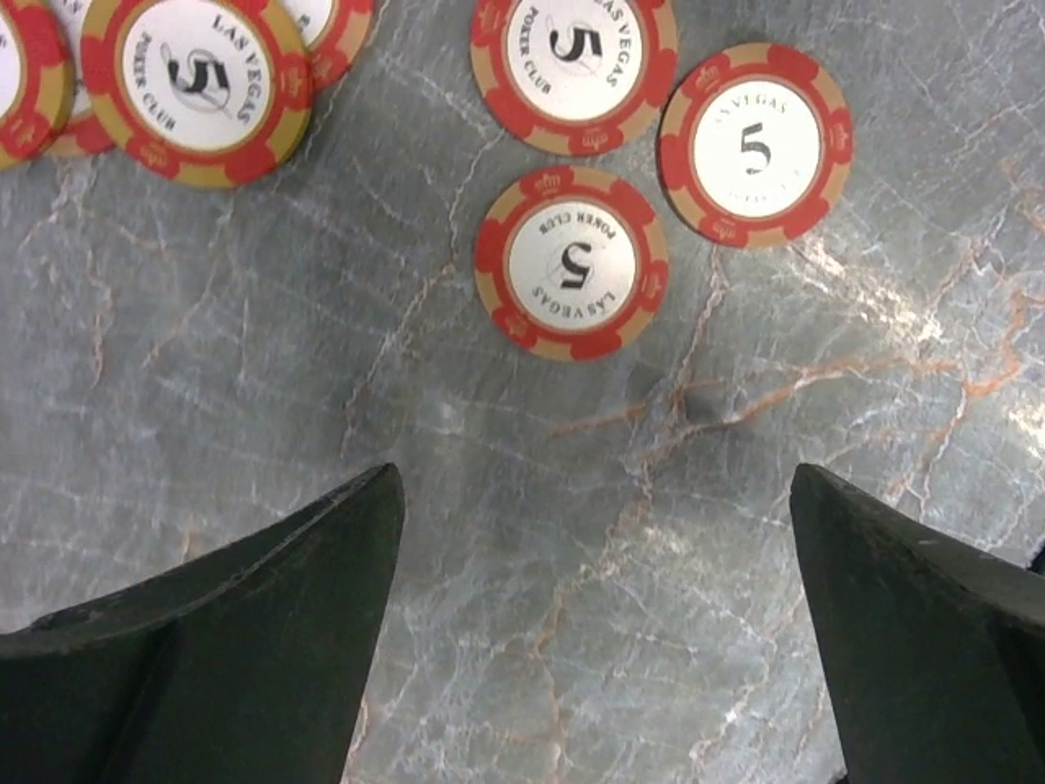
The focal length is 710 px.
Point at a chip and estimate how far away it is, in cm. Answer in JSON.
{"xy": [755, 139], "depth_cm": 14.2}
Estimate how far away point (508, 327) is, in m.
0.148
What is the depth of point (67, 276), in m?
0.141
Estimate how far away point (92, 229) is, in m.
0.139
